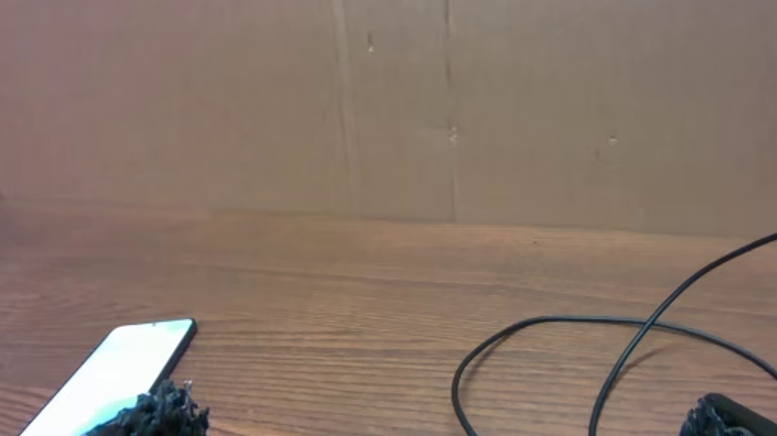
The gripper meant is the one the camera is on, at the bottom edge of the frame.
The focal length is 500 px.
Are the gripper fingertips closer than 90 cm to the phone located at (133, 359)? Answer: yes
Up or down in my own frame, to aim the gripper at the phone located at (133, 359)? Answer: down
